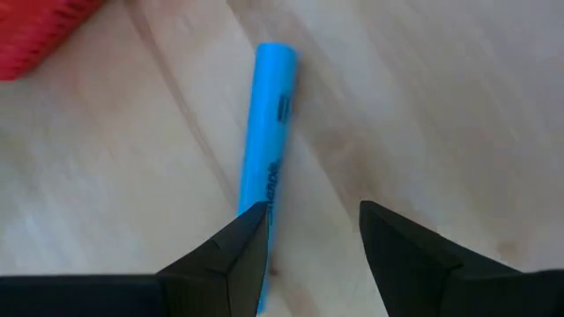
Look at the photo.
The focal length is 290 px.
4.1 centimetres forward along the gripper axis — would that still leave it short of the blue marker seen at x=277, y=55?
no
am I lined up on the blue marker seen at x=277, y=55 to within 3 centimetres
no
